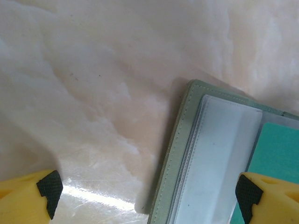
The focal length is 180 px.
Where is the teal credit card seen at (275, 154) left-right relative to the gripper fingers, and how far? Measure in meters.
Answer:
0.103 right
The teal credit card seen at (275, 154): still ahead of the fingertips after they advance 0.12 metres in the direction they face? True or false?
Answer:
false
